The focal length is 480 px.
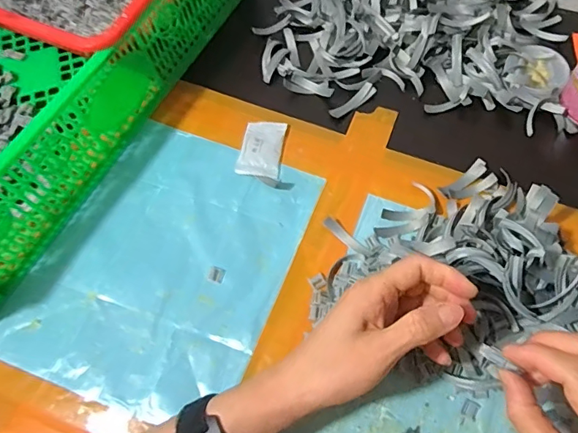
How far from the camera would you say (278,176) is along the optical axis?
1.521ft

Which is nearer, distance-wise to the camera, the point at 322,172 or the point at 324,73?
the point at 322,172

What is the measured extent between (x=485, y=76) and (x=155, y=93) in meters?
0.344

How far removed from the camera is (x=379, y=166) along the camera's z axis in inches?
18.10

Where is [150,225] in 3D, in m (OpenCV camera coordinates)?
(-0.124, 0.007, 0.462)

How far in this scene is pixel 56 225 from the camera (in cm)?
47.7

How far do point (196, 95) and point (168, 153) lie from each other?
0.078 metres

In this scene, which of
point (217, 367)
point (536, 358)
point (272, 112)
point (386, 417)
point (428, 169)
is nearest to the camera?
point (536, 358)

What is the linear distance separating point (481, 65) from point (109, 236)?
0.399 m

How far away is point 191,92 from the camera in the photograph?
53.6 cm

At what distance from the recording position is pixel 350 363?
29.4cm

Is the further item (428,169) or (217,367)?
(428,169)

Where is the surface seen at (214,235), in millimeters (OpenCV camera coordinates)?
(-65, 17, 449)

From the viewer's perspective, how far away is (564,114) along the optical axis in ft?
1.474

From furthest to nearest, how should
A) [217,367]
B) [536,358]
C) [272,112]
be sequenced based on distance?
[272,112] > [217,367] > [536,358]

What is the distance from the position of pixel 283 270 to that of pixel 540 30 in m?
0.395

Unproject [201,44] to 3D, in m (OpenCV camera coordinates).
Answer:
(-0.098, -0.196, 0.563)

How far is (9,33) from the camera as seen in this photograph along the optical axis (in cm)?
57.3

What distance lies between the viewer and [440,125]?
0.479 metres

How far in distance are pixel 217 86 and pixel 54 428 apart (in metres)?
0.346

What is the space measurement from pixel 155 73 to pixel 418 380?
15.34 inches

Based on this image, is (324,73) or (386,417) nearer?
(386,417)

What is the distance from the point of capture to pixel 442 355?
0.331 m
